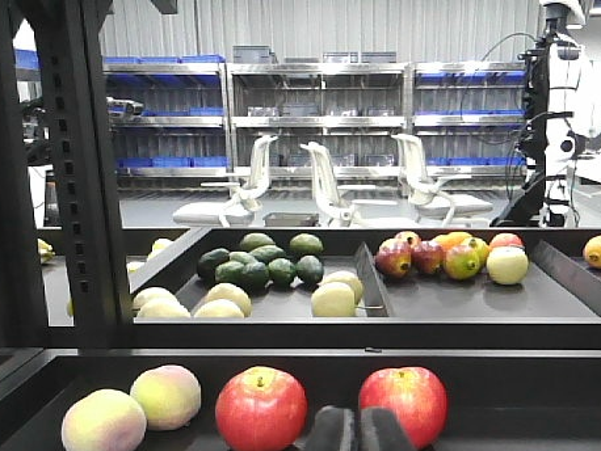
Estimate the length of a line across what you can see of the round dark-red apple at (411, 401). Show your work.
True size: about 9.4 cm
Edges: (373, 373), (443, 424)
Size in pixels = sqrt((443 - 373)^2 + (424 - 373)^2) = 87 px
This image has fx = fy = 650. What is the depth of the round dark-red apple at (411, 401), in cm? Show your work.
Depth = focal length * true size / size in pixels = 650 * 9.4 / 87 = 70.2 cm
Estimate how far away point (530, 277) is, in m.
1.417
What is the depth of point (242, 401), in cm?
67.7
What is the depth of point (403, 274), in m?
1.376
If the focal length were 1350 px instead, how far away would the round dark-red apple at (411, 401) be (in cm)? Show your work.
Depth = focal length * true size / size in pixels = 1350 * 9.4 / 87 = 145.9 cm
